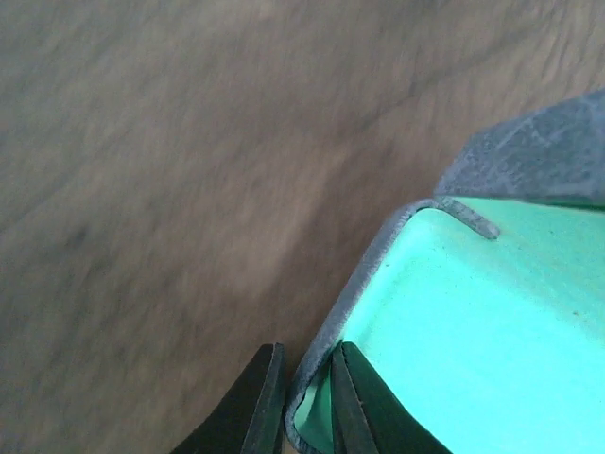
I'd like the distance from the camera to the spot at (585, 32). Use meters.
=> It's 0.127 meters away.
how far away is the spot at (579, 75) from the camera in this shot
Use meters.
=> Estimated at 0.125 meters.
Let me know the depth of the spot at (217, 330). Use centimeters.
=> Close to 9.8 centimeters.
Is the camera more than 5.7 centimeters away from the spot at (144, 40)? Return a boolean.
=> True
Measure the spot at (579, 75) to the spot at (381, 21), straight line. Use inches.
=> I'd say 2.8 inches.
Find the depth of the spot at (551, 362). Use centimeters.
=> The camera is 10.5 centimeters from the spot at (551, 362).
